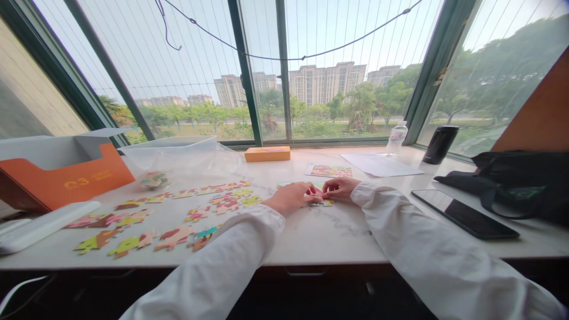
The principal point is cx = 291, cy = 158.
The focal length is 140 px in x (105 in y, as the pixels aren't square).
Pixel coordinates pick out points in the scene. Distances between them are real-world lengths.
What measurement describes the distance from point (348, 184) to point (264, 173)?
0.328 m

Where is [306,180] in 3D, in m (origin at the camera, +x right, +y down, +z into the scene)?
(0.052, 0.107, 0.505)

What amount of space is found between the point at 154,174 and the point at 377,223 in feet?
2.275

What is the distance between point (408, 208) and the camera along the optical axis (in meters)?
0.272

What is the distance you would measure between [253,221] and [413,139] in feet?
3.641

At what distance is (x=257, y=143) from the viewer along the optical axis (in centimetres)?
87.6

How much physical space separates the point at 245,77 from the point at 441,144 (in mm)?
959

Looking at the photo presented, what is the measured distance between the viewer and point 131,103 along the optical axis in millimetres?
779

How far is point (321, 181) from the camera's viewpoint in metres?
0.484

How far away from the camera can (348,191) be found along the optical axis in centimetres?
36.7

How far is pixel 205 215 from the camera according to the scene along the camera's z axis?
1.147 feet

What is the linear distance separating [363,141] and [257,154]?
27.71 inches

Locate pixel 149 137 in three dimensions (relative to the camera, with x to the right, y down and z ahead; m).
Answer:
(-0.935, -0.172, 0.927)

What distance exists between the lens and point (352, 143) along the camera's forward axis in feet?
3.073

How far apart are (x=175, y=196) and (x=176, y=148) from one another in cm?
26.7

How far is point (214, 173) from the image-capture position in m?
0.564

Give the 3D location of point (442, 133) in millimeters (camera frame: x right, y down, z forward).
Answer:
(614, -132, 573)

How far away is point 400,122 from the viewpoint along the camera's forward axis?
67.7 cm
